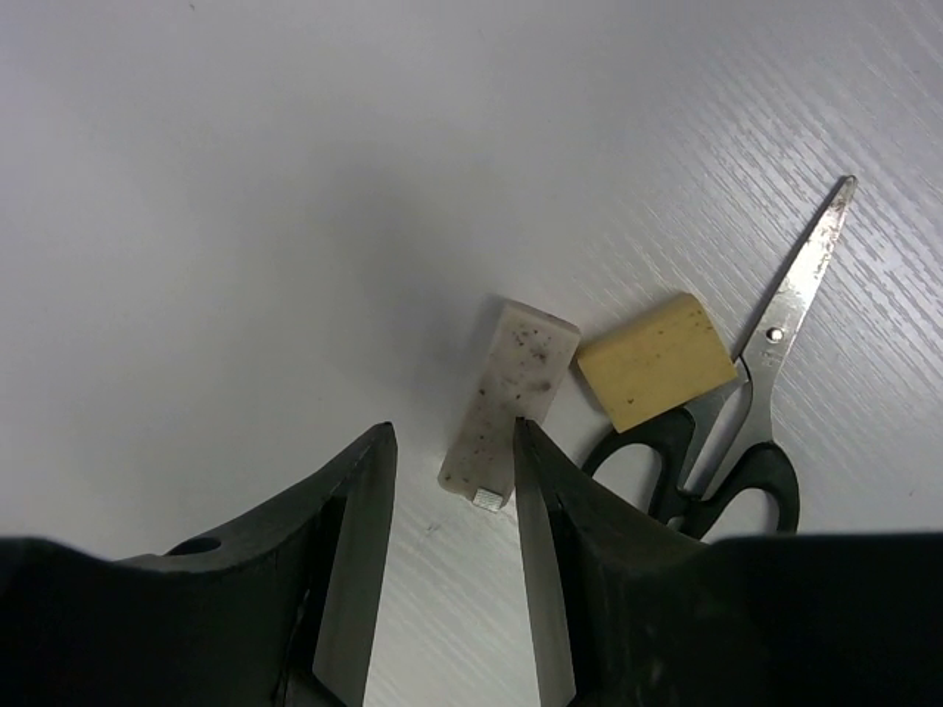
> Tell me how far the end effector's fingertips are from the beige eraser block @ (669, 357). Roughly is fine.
2 inches.
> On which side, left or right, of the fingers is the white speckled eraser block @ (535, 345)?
Right.
